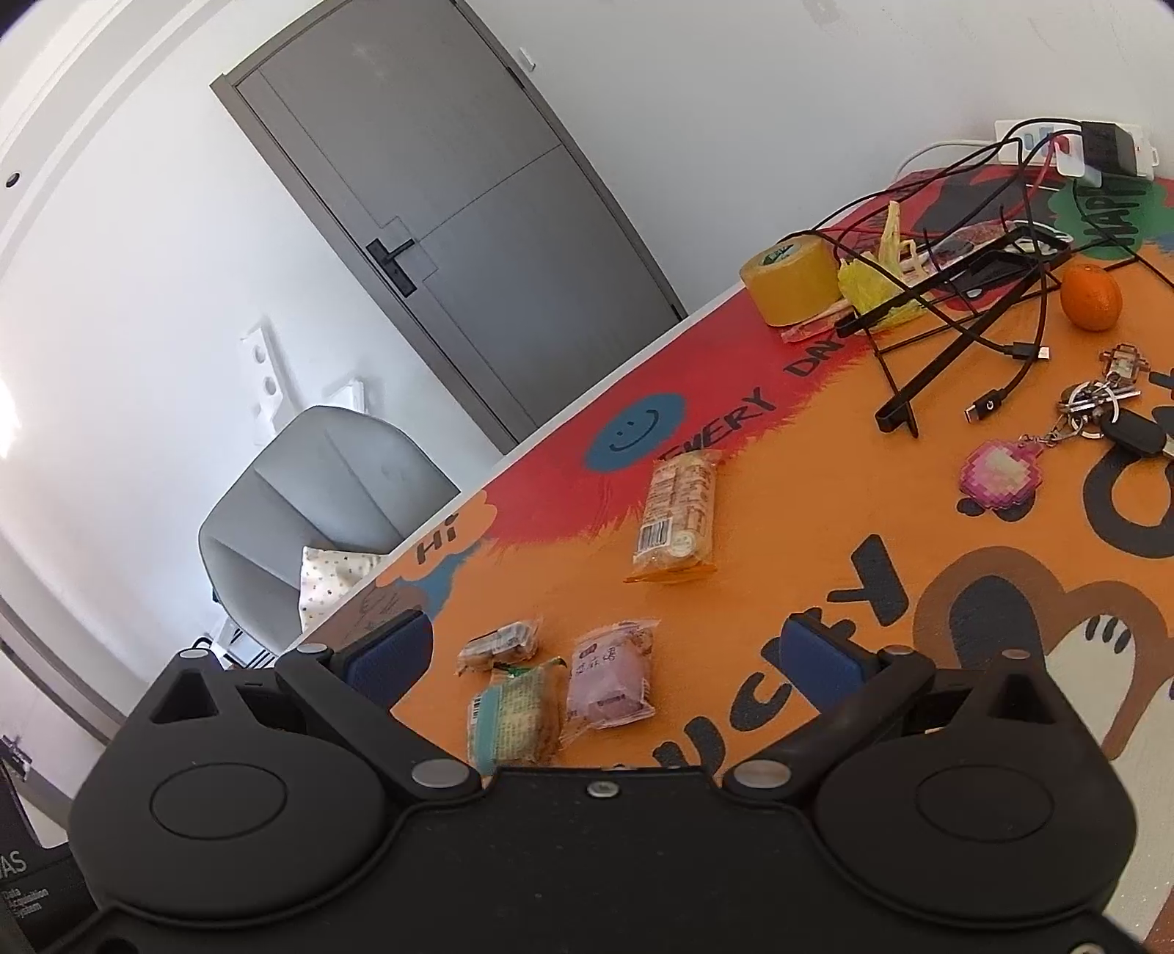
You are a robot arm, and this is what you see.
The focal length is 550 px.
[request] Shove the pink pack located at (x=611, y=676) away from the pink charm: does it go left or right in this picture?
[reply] left
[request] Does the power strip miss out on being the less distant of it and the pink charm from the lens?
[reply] yes
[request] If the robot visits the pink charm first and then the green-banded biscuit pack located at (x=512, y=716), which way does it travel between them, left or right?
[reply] left
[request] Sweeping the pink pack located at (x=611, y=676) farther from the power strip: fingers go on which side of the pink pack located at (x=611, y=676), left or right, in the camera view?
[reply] right
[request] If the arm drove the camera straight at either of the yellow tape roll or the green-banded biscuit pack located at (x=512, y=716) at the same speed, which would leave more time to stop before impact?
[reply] the yellow tape roll
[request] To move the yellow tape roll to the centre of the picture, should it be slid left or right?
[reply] left
